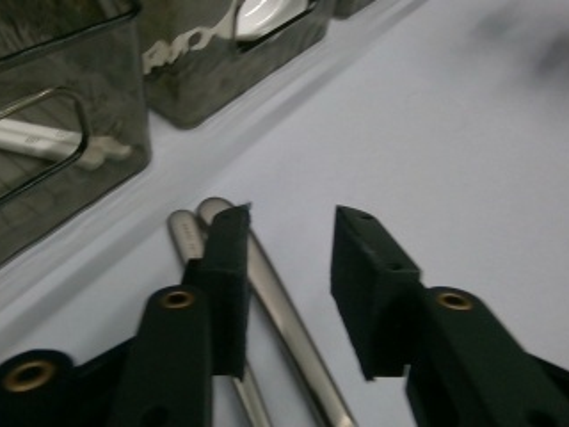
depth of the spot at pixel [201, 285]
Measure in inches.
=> 3.0 inches
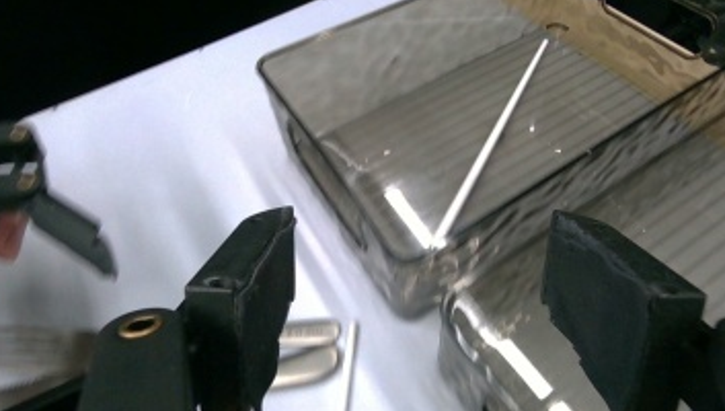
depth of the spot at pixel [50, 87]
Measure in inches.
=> 16.3 inches
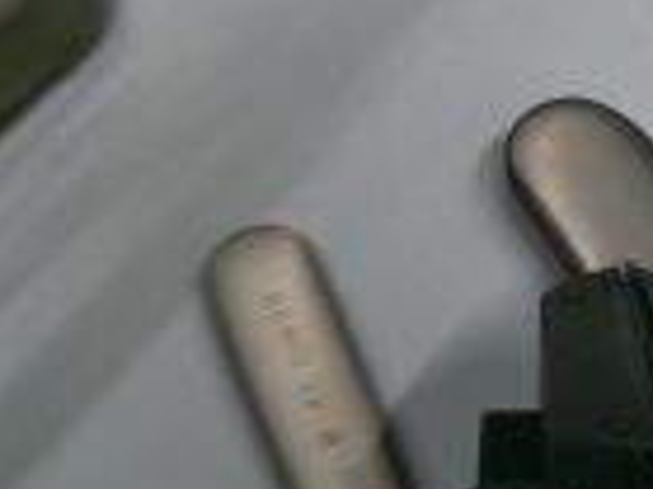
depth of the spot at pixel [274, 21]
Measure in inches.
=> 5.2 inches
